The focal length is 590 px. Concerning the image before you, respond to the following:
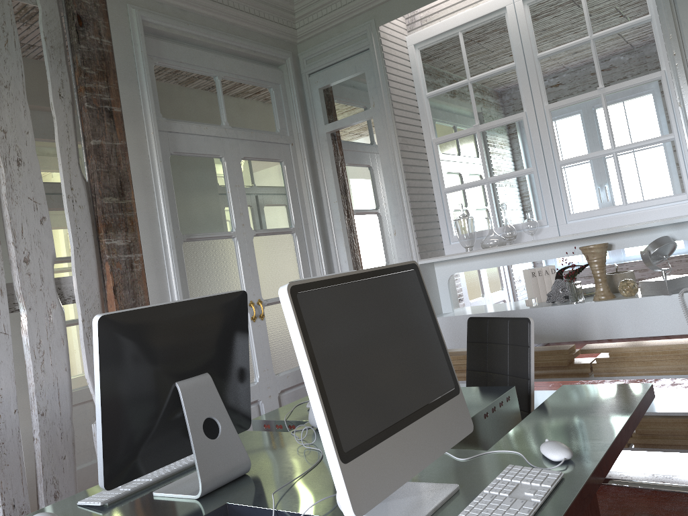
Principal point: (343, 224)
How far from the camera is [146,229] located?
9.30ft

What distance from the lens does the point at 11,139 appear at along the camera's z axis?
2.45 meters

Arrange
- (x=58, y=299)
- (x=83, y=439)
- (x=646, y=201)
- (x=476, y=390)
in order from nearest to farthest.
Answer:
(x=476, y=390) < (x=58, y=299) < (x=646, y=201) < (x=83, y=439)

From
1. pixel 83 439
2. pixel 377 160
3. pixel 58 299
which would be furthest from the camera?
pixel 377 160

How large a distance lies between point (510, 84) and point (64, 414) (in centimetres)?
290

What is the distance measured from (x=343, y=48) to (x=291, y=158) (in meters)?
0.79

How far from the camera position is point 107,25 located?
113 inches

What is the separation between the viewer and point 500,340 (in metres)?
2.48

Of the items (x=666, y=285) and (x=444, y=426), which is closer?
(x=444, y=426)

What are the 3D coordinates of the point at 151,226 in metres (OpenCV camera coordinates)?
(-0.93, 0.01, 2.86)

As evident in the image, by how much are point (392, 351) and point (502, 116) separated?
265cm

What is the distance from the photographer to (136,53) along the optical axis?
2962 mm

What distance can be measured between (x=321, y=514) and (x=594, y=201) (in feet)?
8.58

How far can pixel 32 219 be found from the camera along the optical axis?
246 cm

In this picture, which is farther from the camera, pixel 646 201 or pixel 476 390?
pixel 646 201

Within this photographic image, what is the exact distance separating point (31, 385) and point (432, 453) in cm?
181

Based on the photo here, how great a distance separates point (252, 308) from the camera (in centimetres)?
335

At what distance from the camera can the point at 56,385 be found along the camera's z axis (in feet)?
7.92

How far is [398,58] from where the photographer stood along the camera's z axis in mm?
3792

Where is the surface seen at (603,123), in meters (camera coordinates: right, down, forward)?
(1.42, -0.55, 3.25)

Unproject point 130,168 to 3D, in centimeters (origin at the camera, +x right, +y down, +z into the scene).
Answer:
(-102, -27, 282)

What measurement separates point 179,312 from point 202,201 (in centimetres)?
173

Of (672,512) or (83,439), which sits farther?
(83,439)
